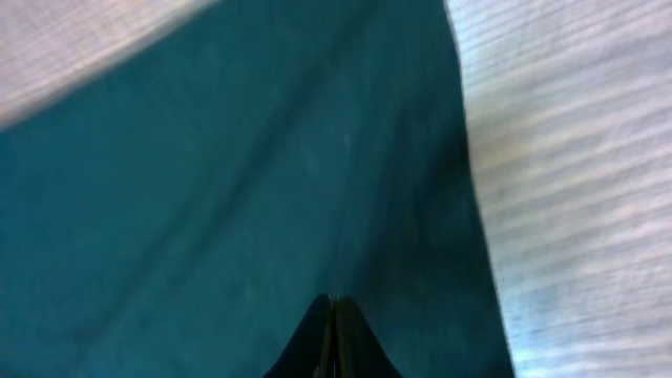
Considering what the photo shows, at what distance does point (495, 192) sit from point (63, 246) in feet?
0.85

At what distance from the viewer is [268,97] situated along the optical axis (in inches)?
6.58

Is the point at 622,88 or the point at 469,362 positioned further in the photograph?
the point at 469,362

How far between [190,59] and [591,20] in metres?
0.18

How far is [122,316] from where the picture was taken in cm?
22.0

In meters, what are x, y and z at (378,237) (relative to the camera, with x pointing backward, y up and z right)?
(-0.168, -0.025, 0.022)

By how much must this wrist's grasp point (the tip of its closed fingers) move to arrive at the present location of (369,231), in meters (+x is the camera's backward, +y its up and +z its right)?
(-0.074, 0.013, 0.018)

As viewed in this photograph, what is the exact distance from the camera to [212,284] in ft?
0.65

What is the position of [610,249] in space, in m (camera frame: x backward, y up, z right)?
(-0.145, -0.027, 0.119)

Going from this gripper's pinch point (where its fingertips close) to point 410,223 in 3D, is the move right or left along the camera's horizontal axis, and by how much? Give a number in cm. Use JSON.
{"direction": "right", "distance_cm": 3.7}

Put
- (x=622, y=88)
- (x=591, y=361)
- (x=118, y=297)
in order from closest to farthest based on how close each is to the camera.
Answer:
1. (x=622, y=88)
2. (x=591, y=361)
3. (x=118, y=297)

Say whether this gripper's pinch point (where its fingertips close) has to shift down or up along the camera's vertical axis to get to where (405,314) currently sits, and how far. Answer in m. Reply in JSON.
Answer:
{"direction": "down", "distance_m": 0.030}

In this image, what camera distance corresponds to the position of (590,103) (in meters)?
0.14

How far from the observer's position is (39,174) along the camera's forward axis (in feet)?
0.70

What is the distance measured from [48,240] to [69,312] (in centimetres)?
5.2

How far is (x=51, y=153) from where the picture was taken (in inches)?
8.17

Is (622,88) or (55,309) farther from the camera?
(55,309)

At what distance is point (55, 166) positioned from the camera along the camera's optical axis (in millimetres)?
209

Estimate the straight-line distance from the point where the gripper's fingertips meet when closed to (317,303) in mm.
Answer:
13

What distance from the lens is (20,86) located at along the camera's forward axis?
203 mm

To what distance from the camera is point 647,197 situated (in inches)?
5.43

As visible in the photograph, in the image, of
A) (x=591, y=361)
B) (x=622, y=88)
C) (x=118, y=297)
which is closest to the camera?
(x=622, y=88)

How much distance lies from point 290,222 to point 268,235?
0.051ft

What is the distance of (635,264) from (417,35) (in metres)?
0.14

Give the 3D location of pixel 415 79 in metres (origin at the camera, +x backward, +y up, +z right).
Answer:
(-0.150, 0.048, 0.036)

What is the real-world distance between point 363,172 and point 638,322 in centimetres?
13.7

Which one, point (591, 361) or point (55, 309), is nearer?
point (591, 361)
